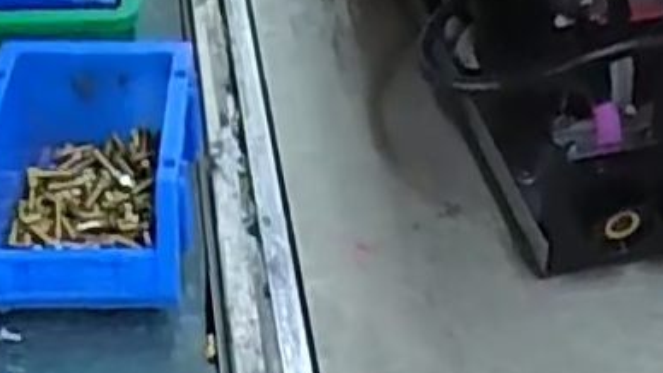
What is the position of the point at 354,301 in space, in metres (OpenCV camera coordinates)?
(0.013, 0.066, 0.613)

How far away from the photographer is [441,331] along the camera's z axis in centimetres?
58.1

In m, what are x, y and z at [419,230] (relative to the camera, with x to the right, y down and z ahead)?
(0.053, 0.026, 0.648)

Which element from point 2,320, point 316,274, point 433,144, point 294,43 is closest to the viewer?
point 2,320

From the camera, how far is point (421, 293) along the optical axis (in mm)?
605

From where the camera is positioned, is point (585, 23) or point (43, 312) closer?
point (43, 312)

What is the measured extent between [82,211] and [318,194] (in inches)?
5.73

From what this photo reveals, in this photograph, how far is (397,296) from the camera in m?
0.606

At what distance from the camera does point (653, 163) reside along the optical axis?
55.5 cm

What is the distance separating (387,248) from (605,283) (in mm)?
130

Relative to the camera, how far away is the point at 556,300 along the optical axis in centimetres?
60.3

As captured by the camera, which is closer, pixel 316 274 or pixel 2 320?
pixel 2 320

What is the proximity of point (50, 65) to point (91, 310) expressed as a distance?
163 millimetres

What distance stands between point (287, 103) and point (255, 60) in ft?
0.192

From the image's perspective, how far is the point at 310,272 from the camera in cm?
62.4

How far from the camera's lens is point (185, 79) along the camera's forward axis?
1.997ft

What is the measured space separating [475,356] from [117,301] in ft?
0.620

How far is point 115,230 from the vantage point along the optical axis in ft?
1.936

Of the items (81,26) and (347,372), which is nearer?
(347,372)

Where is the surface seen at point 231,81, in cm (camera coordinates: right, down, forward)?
(-7.2, -7.5, 78.9)

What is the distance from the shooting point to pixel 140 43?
0.620m

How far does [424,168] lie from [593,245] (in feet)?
0.444

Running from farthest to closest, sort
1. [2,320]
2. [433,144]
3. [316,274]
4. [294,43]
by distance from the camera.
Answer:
1. [294,43]
2. [433,144]
3. [316,274]
4. [2,320]
